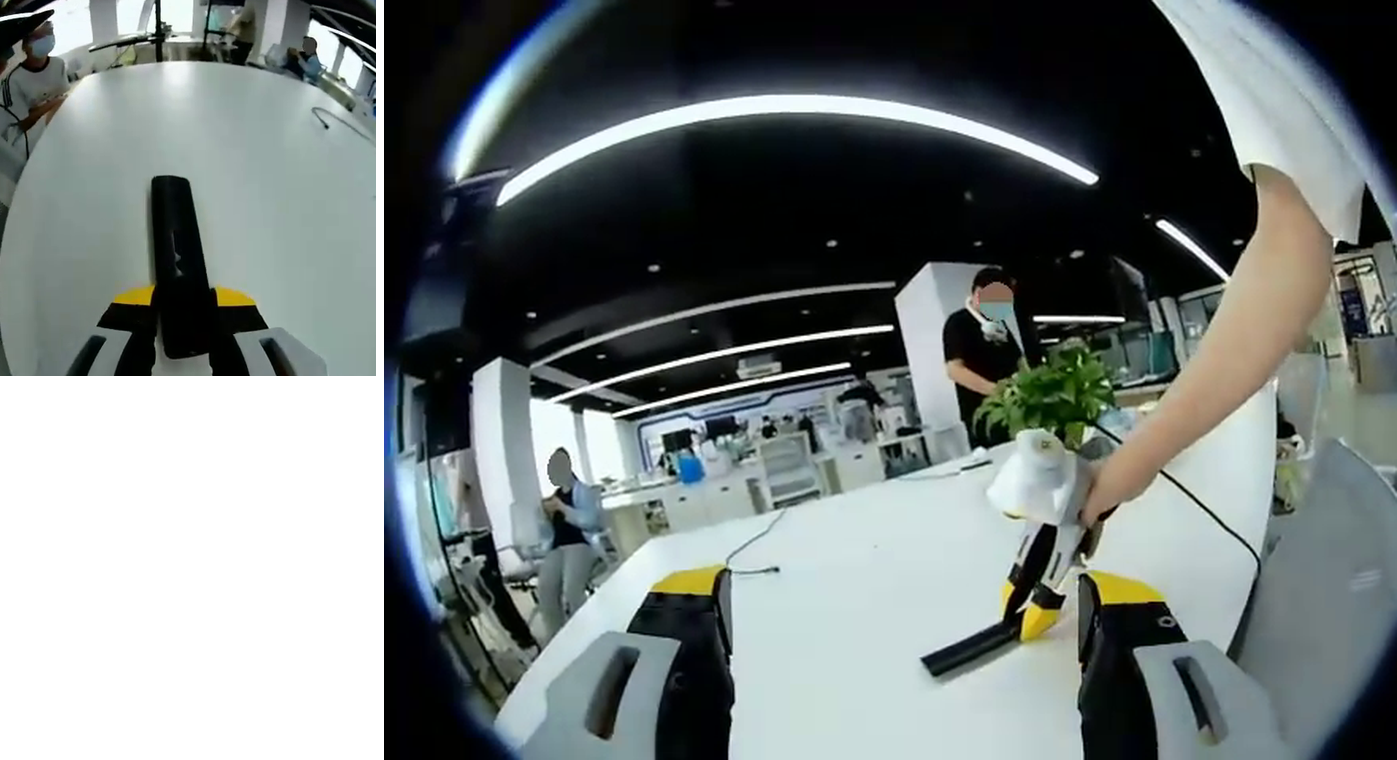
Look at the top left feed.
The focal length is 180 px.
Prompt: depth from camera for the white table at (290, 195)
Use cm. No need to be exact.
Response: Around 18cm

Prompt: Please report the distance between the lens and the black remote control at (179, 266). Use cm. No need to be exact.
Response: Around 11cm

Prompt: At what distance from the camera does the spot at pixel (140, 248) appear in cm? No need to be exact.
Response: Around 14cm

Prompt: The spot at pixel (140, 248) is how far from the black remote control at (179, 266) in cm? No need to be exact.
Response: Around 4cm

